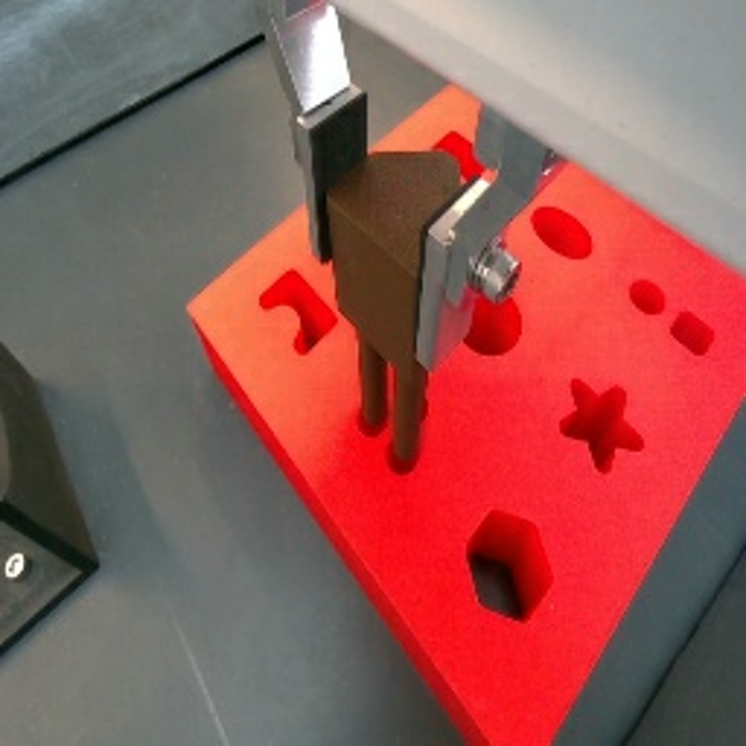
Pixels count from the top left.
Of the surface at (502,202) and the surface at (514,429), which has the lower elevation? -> the surface at (514,429)
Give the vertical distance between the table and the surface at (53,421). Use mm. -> 0 millimeters
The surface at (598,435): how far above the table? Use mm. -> 28 millimeters
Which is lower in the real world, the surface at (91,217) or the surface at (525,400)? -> the surface at (91,217)
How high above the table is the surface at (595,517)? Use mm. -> 50 millimeters
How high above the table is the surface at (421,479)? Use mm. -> 50 millimeters
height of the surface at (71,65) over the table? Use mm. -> 33 millimeters
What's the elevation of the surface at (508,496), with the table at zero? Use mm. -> 50 millimeters
